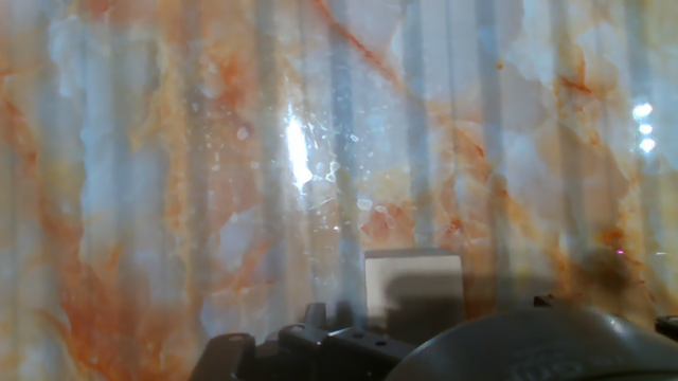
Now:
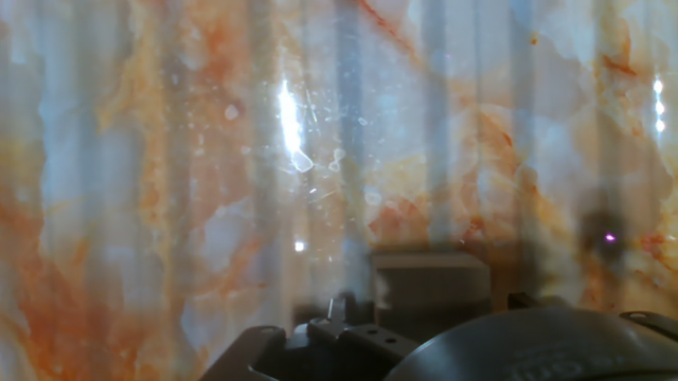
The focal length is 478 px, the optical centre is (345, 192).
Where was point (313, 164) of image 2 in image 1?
[312, 176]
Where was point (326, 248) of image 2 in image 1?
[325, 248]
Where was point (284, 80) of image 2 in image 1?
[287, 105]
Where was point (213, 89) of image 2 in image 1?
[227, 114]
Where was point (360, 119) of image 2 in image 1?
[352, 136]
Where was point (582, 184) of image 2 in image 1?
[547, 188]
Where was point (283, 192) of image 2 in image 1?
[287, 200]
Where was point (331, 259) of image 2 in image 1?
[329, 258]
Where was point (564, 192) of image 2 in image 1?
[531, 194]
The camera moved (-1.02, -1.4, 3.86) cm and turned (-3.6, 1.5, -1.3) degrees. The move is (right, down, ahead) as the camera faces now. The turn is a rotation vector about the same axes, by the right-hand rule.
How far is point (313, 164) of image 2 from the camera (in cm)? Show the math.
Same point in image 1: (312, 176)
Lens distortion: small
With the camera's turn undone = (312, 176) rotated by (3.6, -1.5, 1.3) degrees = (300, 145)
Parallax in y = 145 - 164 = -19 px
Pixels from centre = 145 - 192 = -47 px
Depth = (focal length * move down - pixels from centre * move ahead) / parallax = (478 * (-1.4) - (-47) * 3.86) / (-19) = (-669.2 - (-181.42)) / (-19) = -487.78 / (-19) = 25.7 cm
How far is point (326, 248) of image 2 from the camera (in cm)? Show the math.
Same point in image 1: (325, 248)
Lens distortion: small
With the camera's turn undone = (325, 248) rotated by (3.6, -1.5, 1.3) degrees = (312, 217)
Parallax in y = 217 - 248 = -31 px
Pixels from centre = 217 - 192 = 25 px
Depth = (focal length * move down - pixels from centre * move ahead) / parallax = (478 * (-1.4) - 25 * 3.86) / (-31) = (-669.2 - 96.5) / (-31) = -765.7 / (-31) = 24.7 cm
